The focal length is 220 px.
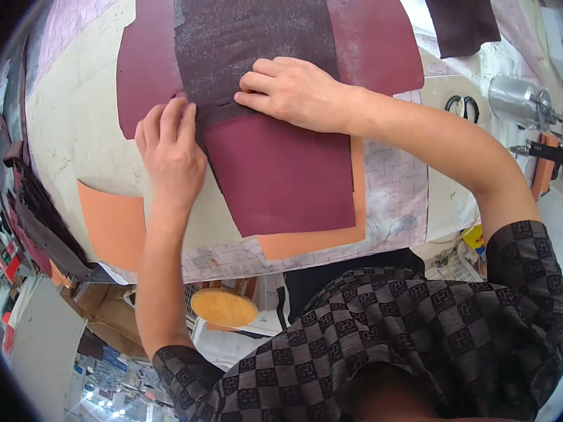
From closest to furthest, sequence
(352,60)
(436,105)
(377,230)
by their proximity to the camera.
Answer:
(352,60) → (436,105) → (377,230)

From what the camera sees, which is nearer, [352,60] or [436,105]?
[352,60]

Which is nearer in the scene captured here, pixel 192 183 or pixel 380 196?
pixel 192 183

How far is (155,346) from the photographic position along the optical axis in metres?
0.239

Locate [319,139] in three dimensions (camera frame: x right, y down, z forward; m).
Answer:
(0.057, -0.109, 0.312)

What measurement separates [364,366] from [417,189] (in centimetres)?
35.2

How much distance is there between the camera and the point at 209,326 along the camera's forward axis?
109.9 centimetres

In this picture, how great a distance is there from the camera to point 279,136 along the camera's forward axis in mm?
309

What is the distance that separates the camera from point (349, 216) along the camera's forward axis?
0.377 metres

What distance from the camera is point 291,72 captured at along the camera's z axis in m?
0.212

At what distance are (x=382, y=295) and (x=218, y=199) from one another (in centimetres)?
30.4

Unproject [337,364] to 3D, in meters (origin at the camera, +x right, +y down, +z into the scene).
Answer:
(0.053, 0.158, 0.174)

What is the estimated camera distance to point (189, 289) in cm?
155.5

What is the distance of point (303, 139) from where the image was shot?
312 mm

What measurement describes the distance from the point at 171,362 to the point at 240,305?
23.82 inches

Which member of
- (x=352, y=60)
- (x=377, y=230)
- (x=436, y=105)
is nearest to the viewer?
(x=352, y=60)

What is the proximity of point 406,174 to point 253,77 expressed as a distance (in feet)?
1.046

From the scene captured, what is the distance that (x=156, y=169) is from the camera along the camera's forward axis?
0.236m

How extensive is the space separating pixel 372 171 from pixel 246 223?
0.816ft

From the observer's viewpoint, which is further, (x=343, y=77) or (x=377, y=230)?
(x=377, y=230)

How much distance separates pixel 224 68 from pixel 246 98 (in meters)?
0.063

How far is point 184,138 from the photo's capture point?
0.796 ft

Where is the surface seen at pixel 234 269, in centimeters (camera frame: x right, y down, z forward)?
(-10.6, 13.0, 46.6)
